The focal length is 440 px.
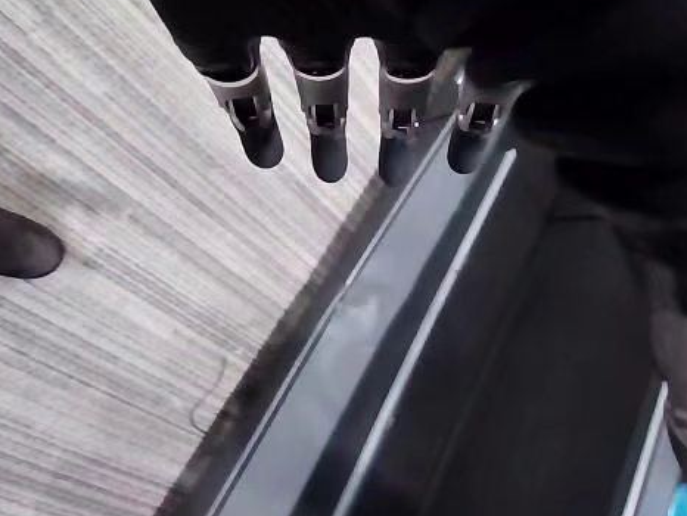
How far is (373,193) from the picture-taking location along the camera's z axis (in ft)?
2.554

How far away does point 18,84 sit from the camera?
0.518 metres

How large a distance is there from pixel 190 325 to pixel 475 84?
22.81 inches

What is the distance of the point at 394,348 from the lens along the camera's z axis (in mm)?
634

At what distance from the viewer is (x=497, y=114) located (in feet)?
0.419

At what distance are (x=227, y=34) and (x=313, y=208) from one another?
2.045 ft

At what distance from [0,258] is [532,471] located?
2.150 ft

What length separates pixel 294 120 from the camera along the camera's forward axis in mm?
696

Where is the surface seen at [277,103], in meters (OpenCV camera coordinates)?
(-0.094, -0.223, 0.680)

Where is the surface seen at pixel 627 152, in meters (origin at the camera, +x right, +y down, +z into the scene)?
(0.041, -0.015, 0.063)

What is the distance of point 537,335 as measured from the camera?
689 mm

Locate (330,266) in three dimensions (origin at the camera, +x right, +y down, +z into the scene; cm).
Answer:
(-1.9, 1.3, 72.6)

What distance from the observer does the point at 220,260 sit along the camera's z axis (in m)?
0.630

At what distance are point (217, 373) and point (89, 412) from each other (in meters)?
0.150

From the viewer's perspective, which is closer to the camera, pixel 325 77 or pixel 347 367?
pixel 325 77

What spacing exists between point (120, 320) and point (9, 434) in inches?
6.18

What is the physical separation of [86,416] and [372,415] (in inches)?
13.64

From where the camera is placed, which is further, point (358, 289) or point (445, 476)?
point (445, 476)

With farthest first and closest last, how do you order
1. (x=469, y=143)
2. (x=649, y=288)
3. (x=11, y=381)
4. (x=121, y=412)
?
(x=121, y=412), (x=11, y=381), (x=469, y=143), (x=649, y=288)

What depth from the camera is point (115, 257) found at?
1.846 feet

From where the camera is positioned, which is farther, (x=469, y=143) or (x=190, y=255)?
(x=190, y=255)

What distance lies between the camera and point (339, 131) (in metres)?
0.157

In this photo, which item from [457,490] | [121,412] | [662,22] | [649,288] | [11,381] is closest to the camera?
[662,22]
